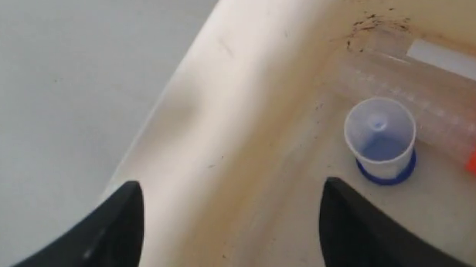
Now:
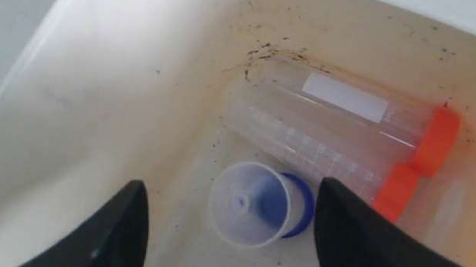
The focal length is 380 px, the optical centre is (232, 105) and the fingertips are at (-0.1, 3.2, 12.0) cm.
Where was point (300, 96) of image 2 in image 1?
[404, 61]
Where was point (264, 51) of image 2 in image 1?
[369, 22]
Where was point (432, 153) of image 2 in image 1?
out of view
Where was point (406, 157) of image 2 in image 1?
out of view
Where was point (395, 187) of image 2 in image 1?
out of view
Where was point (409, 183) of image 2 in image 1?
out of view
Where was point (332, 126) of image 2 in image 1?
[436, 85]
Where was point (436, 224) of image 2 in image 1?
out of view
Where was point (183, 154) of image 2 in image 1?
[290, 115]
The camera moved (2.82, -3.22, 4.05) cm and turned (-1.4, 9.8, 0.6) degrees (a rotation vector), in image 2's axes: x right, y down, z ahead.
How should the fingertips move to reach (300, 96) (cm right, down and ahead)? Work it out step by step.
Same point in image 1: (404, 61)
Lens distortion: small
With the camera's turn undone = (404, 61) rotated by (1.4, -9.8, -0.6) degrees = (331, 53)
Disparity in y = 53 - 96 = -43 px
Pixels from centre = 53 - 105 = -52 px
Depth = (focal length · move down - pixels from centre · move ahead) / disparity = (380 · (-3.22) - (-52) · 4.05) / (-43) = (-1223.6 - (-210.6)) / (-43) = -1013 / (-43) = 23.6 cm
Right of the camera = (x - centre x) · depth / focal length = (300 - 232) · 23.6 / 380 = 4.2 cm
Down from the camera = (y - centre y) · depth / focal length = (96 - 105) · 23.6 / 380 = -0.6 cm
From the fingertips = (right, down, depth) - fingertips = (4.2, -0.6, 23.6) - (-0.1, 3.2, 12.0) = (4.3, -3.8, 11.6) cm
Between the fingers? no
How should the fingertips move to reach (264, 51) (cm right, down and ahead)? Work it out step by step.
Same point in image 1: (369, 22)
Lens distortion: small
With the camera's turn undone = (369, 22) rotated by (1.4, -9.8, -0.6) degrees = (299, 15)
Disparity in y = 15 - 51 = -36 px
Pixels from centre = 15 - 105 = -90 px
Depth = (focal length · move down - pixels from centre · move ahead) / disparity = (380 · (-3.22) - (-90) · 4.05) / (-36) = (-1223.6 - (-364.5)) / (-36) = -859.1 / (-36) = 23.9 cm
Right of the camera = (x - centre x) · depth / focal length = (264 - 232) · 23.9 / 380 = 2.0 cm
Down from the camera = (y - centre y) · depth / focal length = (51 - 105) · 23.9 / 380 = -3.4 cm
From the fingertips = (right, down, depth) - fingertips = (2.0, -3.4, 23.9) - (-0.1, 3.2, 12.0) = (2.1, -6.6, 11.9) cm
Between the fingers? no
